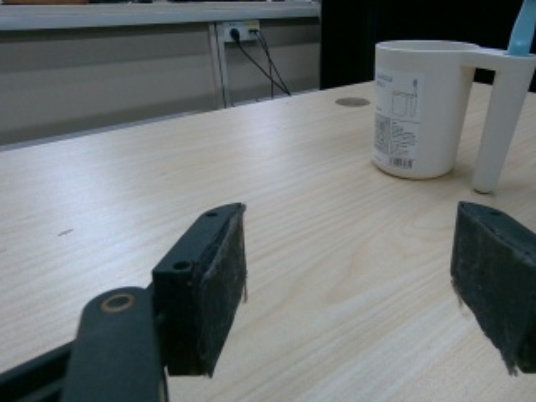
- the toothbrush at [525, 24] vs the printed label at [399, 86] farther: printed label
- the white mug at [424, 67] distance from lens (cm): 25
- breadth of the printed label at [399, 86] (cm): 3
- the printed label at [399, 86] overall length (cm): 7
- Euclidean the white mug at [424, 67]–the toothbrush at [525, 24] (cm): 6
